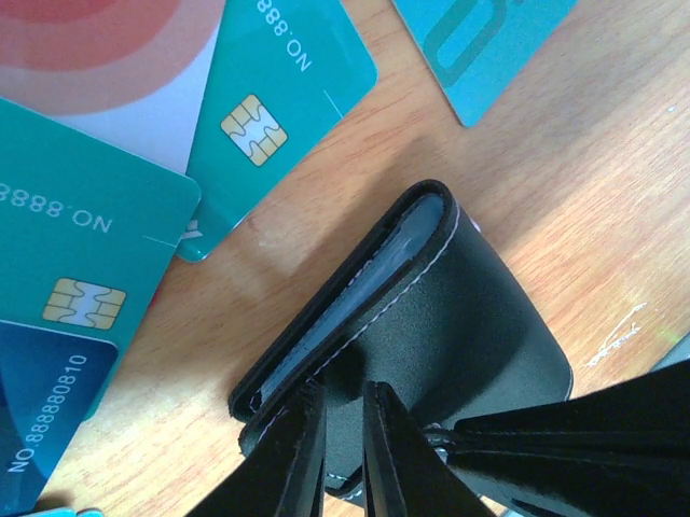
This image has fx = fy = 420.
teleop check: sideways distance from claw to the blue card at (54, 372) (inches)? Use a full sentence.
The left/right displacement of the blue card at (54, 372) relative to the tool tip is 2.0 in to the left.
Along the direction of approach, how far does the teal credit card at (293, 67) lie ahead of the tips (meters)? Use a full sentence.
The approach-axis offset between the TCP and the teal credit card at (293, 67) is 0.012 m.
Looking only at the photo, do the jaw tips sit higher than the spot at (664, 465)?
Yes.
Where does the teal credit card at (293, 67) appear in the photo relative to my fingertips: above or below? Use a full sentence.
The teal credit card at (293, 67) appears above the fingertips in the photo.
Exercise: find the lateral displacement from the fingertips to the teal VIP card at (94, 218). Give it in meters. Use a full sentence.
To be in line with the teal VIP card at (94, 218), the fingertips should slide 0.041 m to the left.
